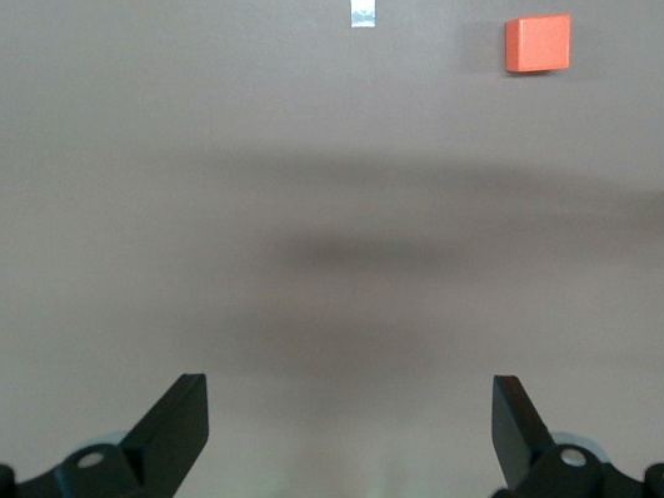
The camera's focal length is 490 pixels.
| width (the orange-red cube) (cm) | 5.8 |
